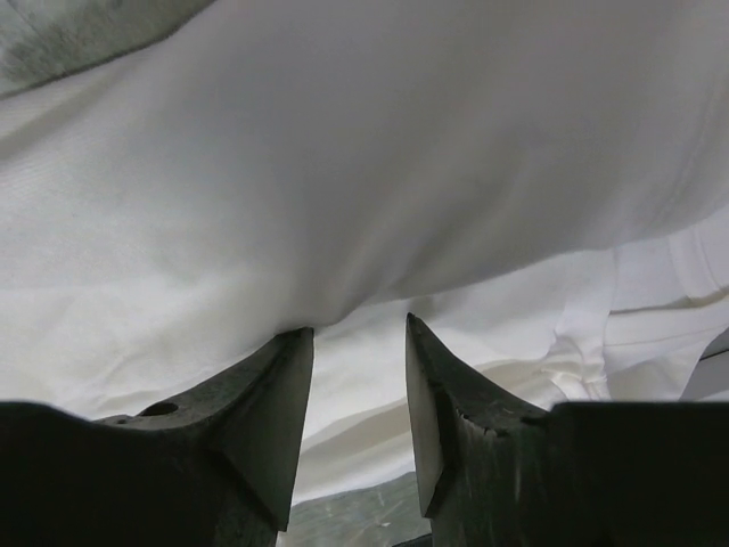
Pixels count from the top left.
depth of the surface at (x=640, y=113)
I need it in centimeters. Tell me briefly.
I'd estimate 11.3 cm.
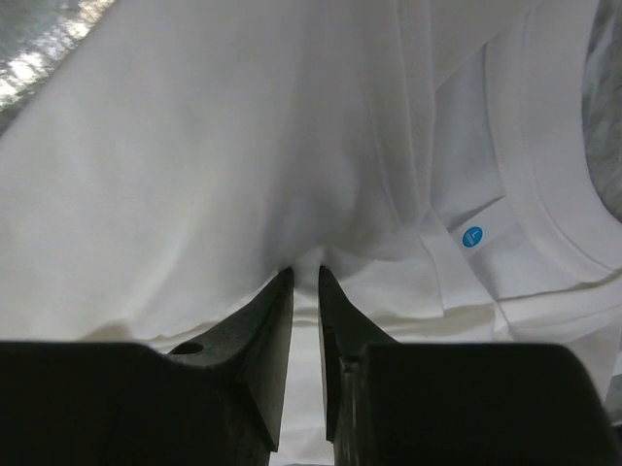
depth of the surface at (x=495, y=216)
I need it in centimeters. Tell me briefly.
I'd estimate 14.0 cm.
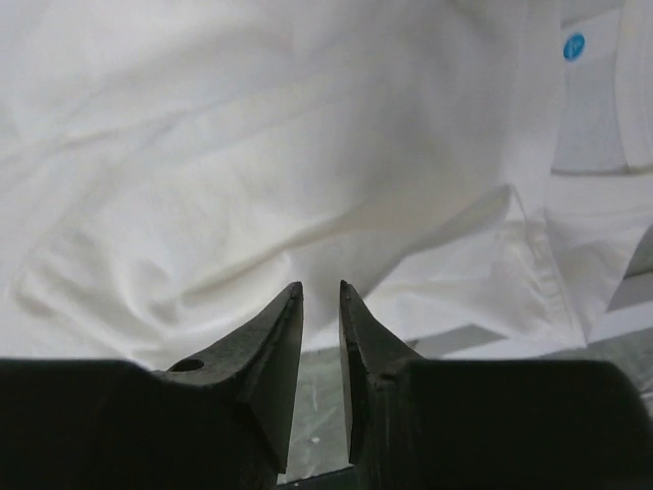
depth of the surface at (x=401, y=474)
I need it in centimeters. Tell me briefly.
I'd estimate 3.2 cm.
